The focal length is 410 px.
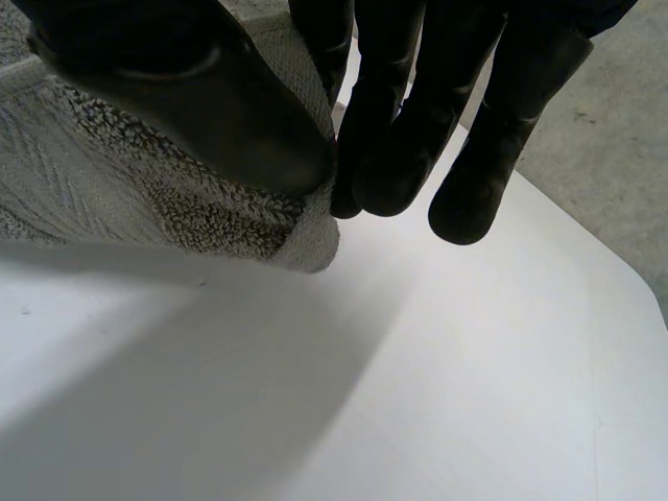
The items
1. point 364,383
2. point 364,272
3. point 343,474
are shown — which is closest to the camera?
point 343,474

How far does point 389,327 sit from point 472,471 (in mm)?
77

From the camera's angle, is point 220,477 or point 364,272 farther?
point 364,272

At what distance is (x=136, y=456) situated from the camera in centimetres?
12.4

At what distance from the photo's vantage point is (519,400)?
0.788ft

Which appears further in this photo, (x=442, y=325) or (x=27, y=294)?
(x=442, y=325)

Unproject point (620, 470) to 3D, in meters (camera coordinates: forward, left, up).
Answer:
(0.249, -0.177, -0.136)

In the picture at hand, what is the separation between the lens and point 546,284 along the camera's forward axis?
372 mm

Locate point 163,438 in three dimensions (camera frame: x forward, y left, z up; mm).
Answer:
(131, 54, -62)

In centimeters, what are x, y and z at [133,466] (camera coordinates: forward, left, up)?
(12.3, 5.9, -6.6)

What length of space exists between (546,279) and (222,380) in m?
0.331

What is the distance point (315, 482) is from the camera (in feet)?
0.481

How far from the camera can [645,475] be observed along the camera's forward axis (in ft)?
0.857

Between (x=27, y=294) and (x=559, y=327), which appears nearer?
(x=27, y=294)

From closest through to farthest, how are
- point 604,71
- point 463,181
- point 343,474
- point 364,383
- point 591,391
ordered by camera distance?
point 463,181
point 343,474
point 364,383
point 591,391
point 604,71

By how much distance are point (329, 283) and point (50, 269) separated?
126 millimetres

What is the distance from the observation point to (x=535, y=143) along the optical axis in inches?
23.36

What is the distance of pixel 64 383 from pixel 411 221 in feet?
0.806

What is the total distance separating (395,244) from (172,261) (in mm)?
152

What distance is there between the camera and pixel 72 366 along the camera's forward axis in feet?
0.433

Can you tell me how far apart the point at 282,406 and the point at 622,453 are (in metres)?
0.241

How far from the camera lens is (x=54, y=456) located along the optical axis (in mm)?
115

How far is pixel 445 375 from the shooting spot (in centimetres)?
22.1
